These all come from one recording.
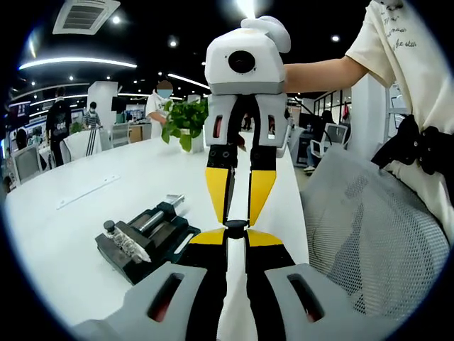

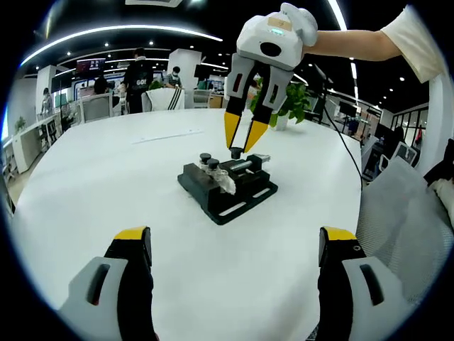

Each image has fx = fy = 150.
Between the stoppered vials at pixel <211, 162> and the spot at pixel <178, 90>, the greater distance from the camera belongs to the spot at pixel <178, 90>.
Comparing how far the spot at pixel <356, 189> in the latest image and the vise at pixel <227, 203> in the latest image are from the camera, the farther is the spot at pixel <356, 189> in the latest image.
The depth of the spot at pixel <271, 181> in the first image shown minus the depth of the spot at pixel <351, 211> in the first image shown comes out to -8.0 cm.
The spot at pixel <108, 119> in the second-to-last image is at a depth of 304.8 cm.
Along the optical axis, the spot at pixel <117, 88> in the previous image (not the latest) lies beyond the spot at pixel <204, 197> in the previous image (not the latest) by 328.5 cm.
